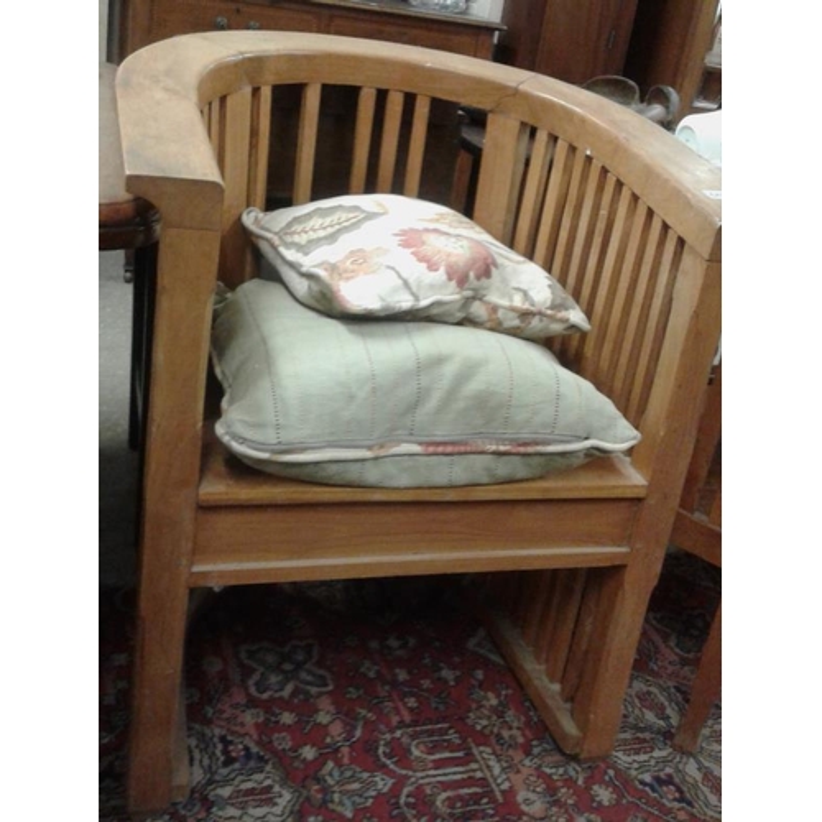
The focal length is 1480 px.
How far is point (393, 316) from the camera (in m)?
1.492
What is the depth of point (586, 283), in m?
1.724
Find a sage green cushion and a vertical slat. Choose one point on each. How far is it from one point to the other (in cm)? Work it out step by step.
Sage green cushion: at (397, 398), depth ≈ 145.9 cm
Vertical slat: at (586, 253), depth ≈ 173.4 cm
Gap across the image ≈ 27.8 cm
Depth gap = 173.4 - 145.9 = 27.5 cm
Distance = sqrt(gap across the image^2 + depth gap^2) = sqrt(27.8^2 + 27.5^2) = 39.1 cm
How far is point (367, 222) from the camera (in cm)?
156.0
